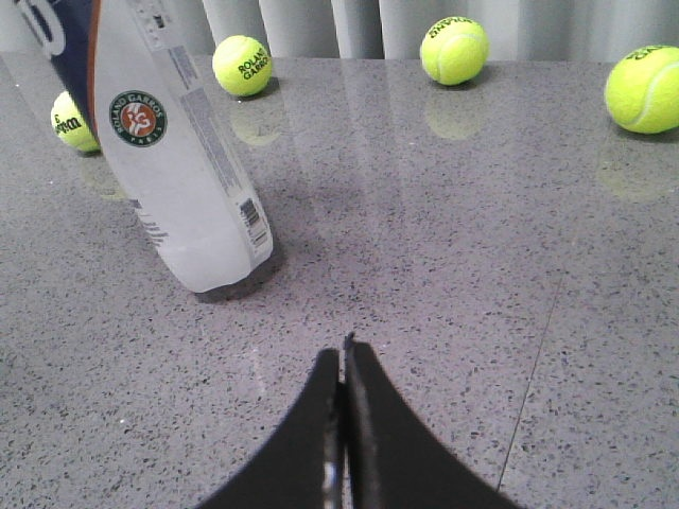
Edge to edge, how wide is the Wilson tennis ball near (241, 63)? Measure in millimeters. roughly 67 mm
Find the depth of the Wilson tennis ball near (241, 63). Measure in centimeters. It's 59.3 cm away.
